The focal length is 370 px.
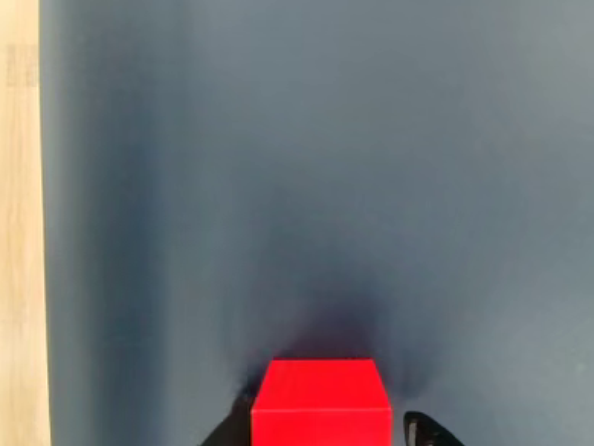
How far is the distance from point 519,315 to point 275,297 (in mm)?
86

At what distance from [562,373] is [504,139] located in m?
0.085

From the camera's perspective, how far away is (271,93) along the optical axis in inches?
5.23

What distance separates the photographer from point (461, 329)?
0.405ft

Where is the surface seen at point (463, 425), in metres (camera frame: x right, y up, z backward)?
(0.060, -0.073, -0.122)

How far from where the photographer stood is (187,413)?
0.132m

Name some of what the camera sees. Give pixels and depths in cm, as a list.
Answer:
- red cube [322, 443]: 8.7 cm

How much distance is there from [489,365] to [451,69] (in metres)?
0.102

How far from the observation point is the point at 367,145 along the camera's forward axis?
129mm

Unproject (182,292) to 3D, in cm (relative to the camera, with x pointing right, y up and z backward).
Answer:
(-4.0, -2.5, -13.3)

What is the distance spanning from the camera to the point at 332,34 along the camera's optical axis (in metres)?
0.132

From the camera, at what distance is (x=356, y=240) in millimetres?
128

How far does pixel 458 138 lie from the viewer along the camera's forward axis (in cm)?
12.6

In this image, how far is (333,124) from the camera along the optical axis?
13.1 cm

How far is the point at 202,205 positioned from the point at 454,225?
8.6 cm
